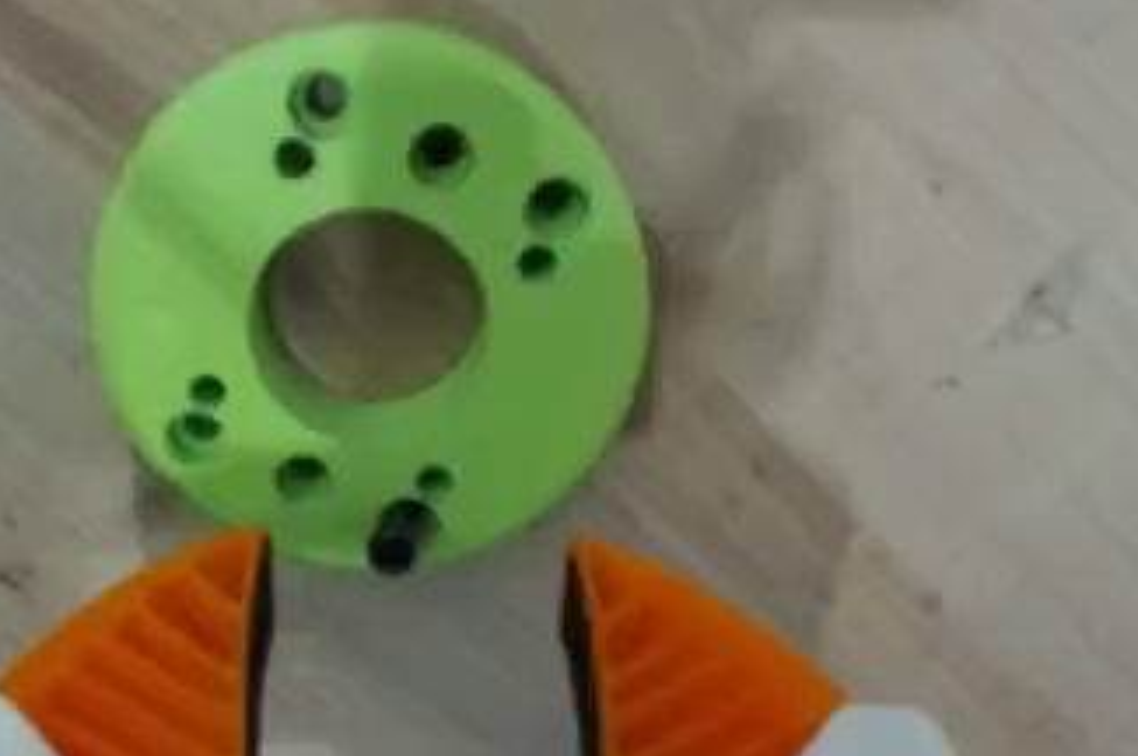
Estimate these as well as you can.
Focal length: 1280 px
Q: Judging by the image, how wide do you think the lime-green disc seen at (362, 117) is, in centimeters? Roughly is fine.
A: 9 cm.
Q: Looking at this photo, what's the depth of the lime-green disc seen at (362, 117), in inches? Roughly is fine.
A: 7 in.
